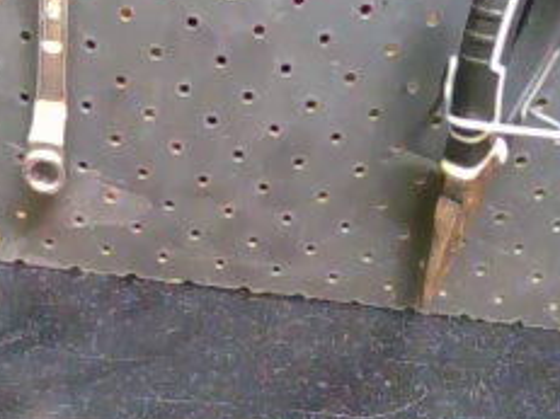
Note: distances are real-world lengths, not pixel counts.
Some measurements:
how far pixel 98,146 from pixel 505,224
7.0 inches
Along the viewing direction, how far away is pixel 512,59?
12.2 inches
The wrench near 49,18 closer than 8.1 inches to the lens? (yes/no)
no
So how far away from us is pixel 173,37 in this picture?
12.2 inches
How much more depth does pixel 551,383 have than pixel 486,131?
1.9 inches
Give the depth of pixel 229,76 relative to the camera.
12.6 inches
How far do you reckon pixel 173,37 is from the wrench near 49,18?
1.9 inches
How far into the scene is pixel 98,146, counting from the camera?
12.9 inches
